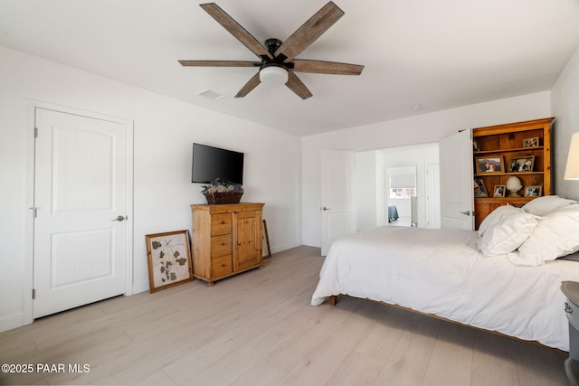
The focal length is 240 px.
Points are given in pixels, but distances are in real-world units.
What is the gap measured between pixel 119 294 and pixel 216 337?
1.62 meters

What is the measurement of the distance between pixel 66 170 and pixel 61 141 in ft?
0.97

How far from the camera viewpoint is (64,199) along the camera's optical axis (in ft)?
8.10

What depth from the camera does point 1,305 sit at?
2.11 meters

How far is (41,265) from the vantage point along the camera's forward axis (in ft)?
7.63

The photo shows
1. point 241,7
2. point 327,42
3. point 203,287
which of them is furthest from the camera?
point 203,287

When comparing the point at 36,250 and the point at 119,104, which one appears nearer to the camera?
the point at 36,250

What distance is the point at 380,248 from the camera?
2.23 metres

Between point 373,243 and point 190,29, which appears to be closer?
point 190,29

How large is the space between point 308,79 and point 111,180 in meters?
2.55

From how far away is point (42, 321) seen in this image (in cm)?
228

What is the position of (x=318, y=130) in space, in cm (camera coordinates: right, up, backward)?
(61, 130, -500)

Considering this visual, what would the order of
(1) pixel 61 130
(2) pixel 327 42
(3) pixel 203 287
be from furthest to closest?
1. (3) pixel 203 287
2. (1) pixel 61 130
3. (2) pixel 327 42

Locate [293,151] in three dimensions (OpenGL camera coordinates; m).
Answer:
(0.09, 0.93, -5.32)

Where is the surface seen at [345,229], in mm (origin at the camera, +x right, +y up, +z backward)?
(1103, -717, -4738)

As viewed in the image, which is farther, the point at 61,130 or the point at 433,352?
the point at 61,130

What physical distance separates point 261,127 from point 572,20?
386 centimetres

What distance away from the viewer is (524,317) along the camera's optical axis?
1.59 m

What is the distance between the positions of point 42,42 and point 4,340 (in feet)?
8.35

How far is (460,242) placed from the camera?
2.19 meters

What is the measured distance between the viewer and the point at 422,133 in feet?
13.1

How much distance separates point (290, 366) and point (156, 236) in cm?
234

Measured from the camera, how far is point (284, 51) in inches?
69.6
